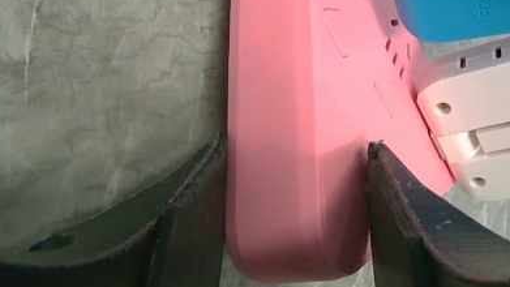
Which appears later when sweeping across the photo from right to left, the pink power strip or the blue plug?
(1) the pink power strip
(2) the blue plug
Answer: (1) the pink power strip
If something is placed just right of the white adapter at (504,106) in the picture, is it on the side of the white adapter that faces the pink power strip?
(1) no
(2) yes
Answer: (1) no
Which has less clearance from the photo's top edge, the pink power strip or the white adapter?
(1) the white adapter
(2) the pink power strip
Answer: (2) the pink power strip
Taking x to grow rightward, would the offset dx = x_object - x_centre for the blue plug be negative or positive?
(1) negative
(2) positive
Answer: (2) positive
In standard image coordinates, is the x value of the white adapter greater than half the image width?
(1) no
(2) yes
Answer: (2) yes
